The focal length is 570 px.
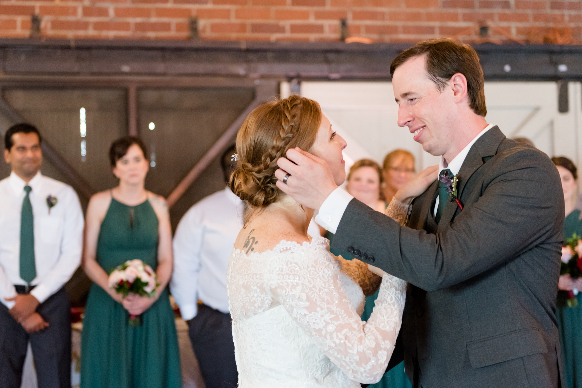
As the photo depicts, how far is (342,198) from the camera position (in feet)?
4.82

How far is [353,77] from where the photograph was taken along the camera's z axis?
477cm

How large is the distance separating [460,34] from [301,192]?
170 inches

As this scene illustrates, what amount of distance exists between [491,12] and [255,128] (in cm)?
434

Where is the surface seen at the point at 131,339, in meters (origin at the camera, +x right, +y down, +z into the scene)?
(-1.11, 1.01, 3.92)

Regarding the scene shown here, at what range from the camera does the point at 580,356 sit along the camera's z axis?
3.90 meters

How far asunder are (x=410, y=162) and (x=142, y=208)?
2.18 metres

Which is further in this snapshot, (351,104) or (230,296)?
(351,104)

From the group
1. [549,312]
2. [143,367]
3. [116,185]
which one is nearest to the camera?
[549,312]

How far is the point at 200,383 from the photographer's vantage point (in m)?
4.43

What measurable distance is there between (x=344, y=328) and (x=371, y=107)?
3.51 meters

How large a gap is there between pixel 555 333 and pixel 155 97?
12.3ft

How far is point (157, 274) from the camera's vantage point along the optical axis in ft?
13.5

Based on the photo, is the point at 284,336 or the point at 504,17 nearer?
the point at 284,336

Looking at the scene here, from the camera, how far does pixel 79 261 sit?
4078 mm

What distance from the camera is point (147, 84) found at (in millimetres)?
4555

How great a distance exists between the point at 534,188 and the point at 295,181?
0.64 m

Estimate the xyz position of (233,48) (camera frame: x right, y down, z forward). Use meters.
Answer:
(-0.47, -1.17, 4.58)

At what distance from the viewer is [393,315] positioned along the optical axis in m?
1.62

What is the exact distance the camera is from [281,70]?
467 centimetres

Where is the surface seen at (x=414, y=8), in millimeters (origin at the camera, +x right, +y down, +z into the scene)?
(1137, -1704, 5248)

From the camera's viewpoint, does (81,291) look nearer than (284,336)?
No

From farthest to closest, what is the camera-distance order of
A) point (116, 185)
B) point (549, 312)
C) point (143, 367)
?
point (116, 185) > point (143, 367) > point (549, 312)
